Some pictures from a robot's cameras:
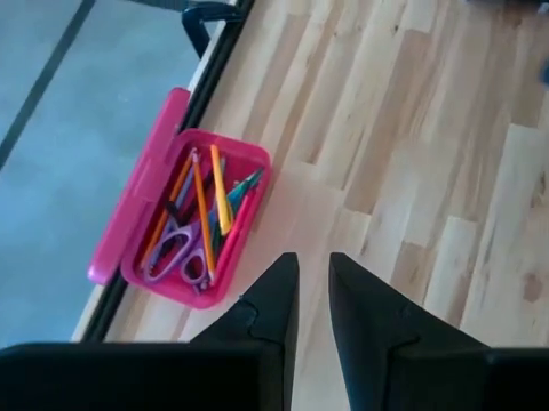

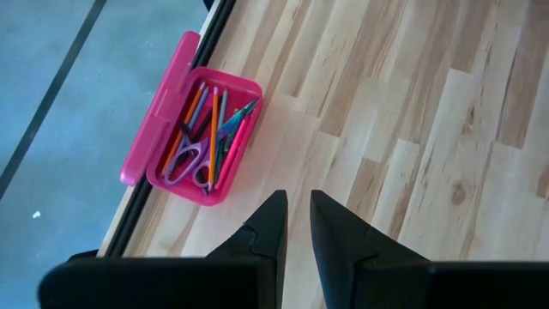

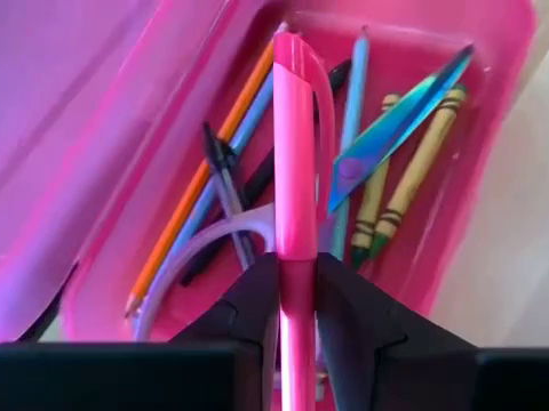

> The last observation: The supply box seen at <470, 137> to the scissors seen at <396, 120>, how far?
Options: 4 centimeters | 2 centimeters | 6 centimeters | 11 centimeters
4 centimeters
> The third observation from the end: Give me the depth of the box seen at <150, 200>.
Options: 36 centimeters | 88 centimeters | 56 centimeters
36 centimeters
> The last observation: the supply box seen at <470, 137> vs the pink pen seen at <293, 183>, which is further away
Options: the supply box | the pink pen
the supply box
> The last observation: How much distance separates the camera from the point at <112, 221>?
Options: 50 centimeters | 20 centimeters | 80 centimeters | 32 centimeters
20 centimeters
